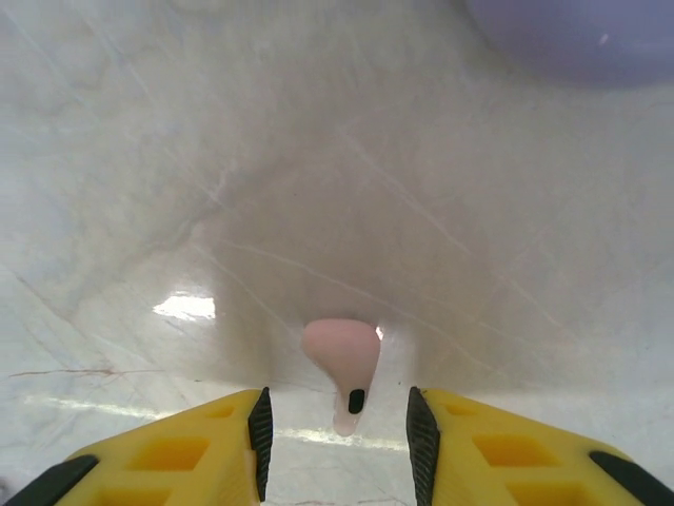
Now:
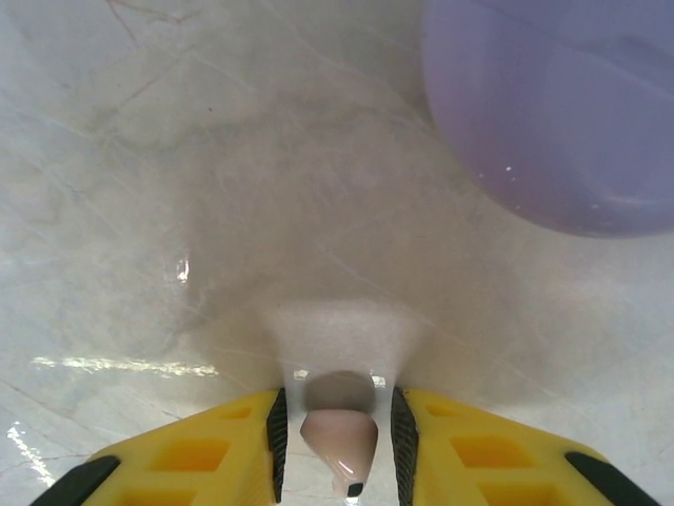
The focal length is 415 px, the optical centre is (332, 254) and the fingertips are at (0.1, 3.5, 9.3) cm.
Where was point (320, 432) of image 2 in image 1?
[322, 345]
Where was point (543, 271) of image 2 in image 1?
[550, 174]
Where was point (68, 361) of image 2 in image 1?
[80, 248]
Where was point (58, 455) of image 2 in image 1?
[48, 369]
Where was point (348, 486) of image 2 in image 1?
[348, 394]
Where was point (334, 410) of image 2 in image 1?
[337, 320]
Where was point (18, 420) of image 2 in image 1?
[16, 319]
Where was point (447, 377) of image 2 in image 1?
[453, 296]
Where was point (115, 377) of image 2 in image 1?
[122, 272]
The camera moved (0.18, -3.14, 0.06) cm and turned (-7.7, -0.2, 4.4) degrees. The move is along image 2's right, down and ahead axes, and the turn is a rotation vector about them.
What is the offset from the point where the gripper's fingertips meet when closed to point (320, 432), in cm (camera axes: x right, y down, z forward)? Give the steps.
In image 1: (322, 345)
Lens distortion: small
Corrected for the turn = (322, 345) rotated by (7.7, 0.2, -4.4) degrees = (328, 288)
Parallax in y = 288 - 432 = -144 px
Pixels from centre = 288 - 254 = 34 px
Depth = (focal length * move down - pixels from centre * move ahead) / parallax = (415 * (-3.14) - 34 * 0.06) / (-144) = (-1303.1 - 2.04) / (-144) = -1305.14 / (-144) = 9.1 cm
Right of the camera = (x - centre x) * depth / focal length = (320 - 332) * 9.1 / 415 = -0.3 cm
Down from the camera = (y - centre y) * depth / focal length = (432 - 254) * 9.1 / 415 = 3.9 cm
From the fingertips = (right, down, depth) - fingertips = (-0.3, 3.9, 9.1) - (0.1, 3.5, 9.3) = (-0.4, 0.4, -0.2) cm
Is that point where the fingertips would close? yes
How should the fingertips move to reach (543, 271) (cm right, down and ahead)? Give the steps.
In image 1: (550, 174)
Lens distortion: small
Corrected for the turn = (550, 174) rotated by (7.7, 0.2, -4.4) degrees = (551, 97)
Parallax in y = 97 - 271 = -174 px
Pixels from centre = 97 - 254 = -157 px
Depth = (focal length * move down - pixels from centre * move ahead) / parallax = (415 * (-3.14) - (-157) * 0.06) / (-174) = (-1303.1 - (-9.42)) / (-174) = -1293.68 / (-174) = 7.4 cm
Right of the camera = (x - centre x) * depth / focal length = (543 - 332) * 7.4 / 415 = 3.8 cm
Down from the camera = (y - centre y) * depth / focal length = (271 - 254) * 7.4 / 415 = 0.3 cm
From the fingertips = (right, down, depth) - fingertips = (3.8, 0.3, 7.4) - (0.1, 3.5, 9.3) = (3.7, -3.2, -1.9) cm
Is that point where the fingertips would close? no
